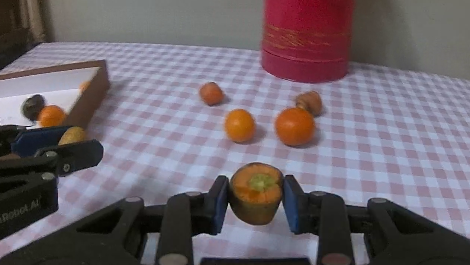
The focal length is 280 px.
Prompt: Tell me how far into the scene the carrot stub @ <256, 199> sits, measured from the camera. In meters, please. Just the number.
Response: 0.114

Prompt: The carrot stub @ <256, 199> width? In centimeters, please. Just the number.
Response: 2.2

